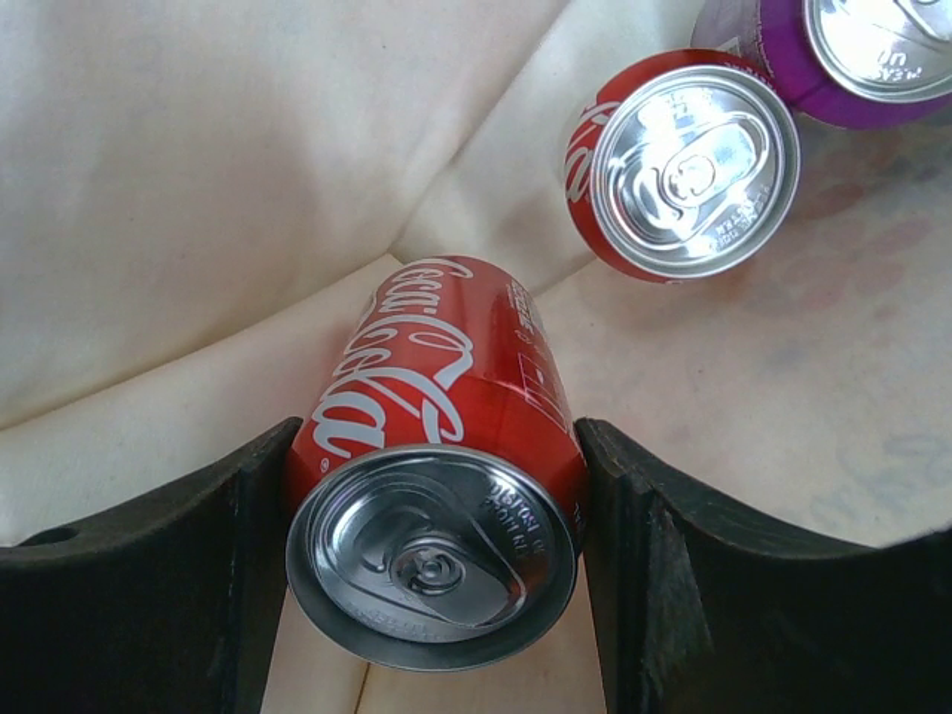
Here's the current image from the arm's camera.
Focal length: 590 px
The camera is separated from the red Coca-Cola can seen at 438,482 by 4.0 inches.
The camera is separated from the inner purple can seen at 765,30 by 6.1 inches.
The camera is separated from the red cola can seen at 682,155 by 6.1 inches.
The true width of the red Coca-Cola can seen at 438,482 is 2.2 inches.
